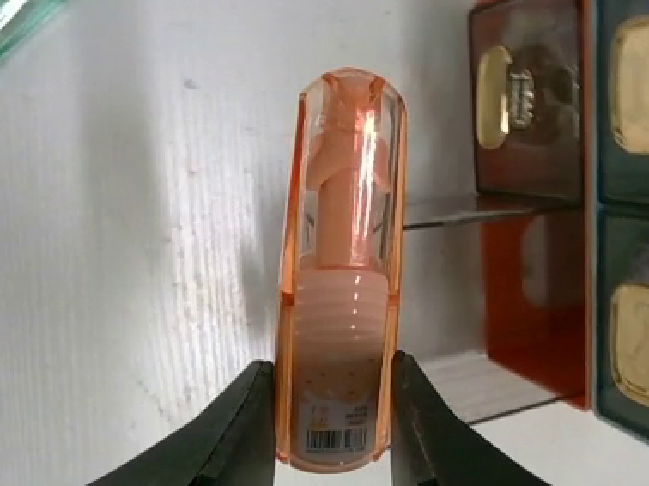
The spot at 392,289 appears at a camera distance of 15 cm.
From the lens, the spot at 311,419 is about 15 cm away.
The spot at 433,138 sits 30 cm from the camera.
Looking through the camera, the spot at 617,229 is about 23 cm away.
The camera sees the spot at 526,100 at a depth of 26 cm.
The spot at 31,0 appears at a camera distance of 23 cm.
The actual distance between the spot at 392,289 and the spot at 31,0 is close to 16 cm.
